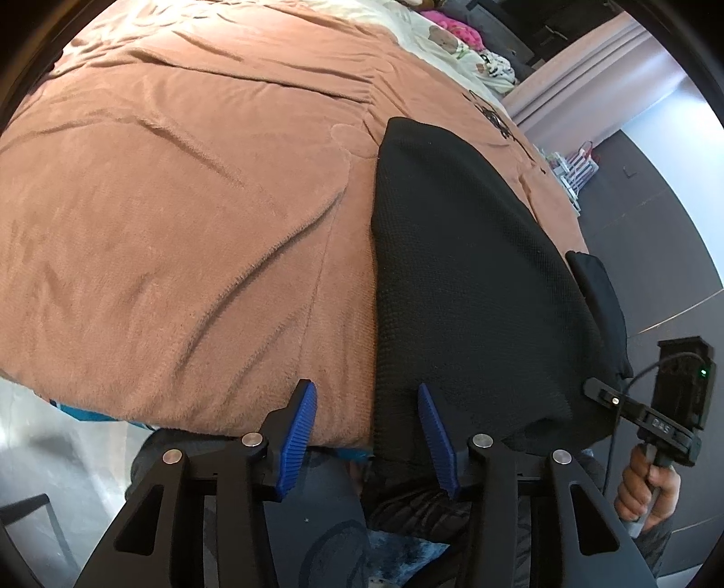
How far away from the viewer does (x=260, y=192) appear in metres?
0.145

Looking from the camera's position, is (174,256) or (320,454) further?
(320,454)

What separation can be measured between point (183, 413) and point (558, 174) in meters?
1.813

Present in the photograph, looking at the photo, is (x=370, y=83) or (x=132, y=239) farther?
(x=370, y=83)

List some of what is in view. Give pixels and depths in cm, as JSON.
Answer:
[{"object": "blanket", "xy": [180, 217], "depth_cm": 11.3}]

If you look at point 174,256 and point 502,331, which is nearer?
point 174,256

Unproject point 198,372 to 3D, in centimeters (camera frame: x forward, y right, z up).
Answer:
(9.5, -6.6, -2.5)

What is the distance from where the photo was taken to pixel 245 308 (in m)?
0.116

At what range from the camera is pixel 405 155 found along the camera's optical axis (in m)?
0.197

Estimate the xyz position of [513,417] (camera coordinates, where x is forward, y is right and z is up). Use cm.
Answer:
(12.1, 7.9, -5.6)

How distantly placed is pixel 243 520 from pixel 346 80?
1.423ft

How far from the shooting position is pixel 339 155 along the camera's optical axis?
198 millimetres

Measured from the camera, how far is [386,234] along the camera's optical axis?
0.529 ft

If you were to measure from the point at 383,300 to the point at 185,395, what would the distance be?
0.104 m

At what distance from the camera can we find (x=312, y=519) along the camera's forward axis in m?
0.103

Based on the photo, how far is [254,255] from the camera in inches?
5.03

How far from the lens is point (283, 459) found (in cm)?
6.8

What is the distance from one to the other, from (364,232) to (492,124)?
67.1cm
